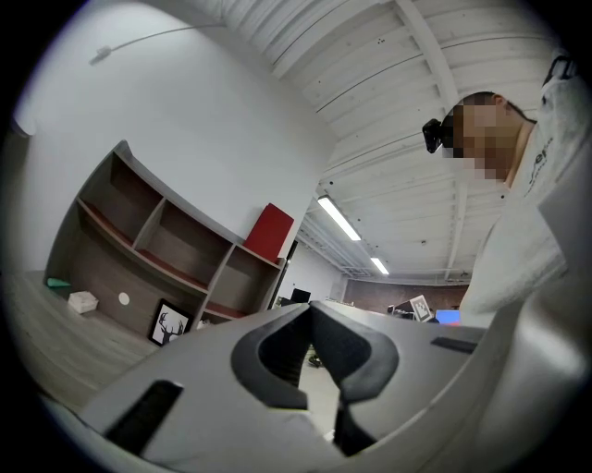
[request] I'm trying to figure out if the spot at (313, 176) or the spot at (416, 260) is closer to the camera. Which?
[reply] The spot at (313, 176)
[request] Which of these two is further from the camera: the red book located at (269, 231), the spot at (396, 299)?
[reply] The spot at (396, 299)
[request] Report the depth value at the spot at (263, 242).
[reply] 0.644m
[request] Estimate the true distance between the spot at (329, 277) and the spot at (416, 260).
[reply] 3.132m
[request] So how far away from us is the spot at (256, 232) in this picture?
[reply] 0.635m
[request] Estimate the distance from the camera to the spot at (302, 174).
[reply] 0.996m
[request] Give the depth of the spot at (329, 277) relative to the camera.
[reply] 5.308m
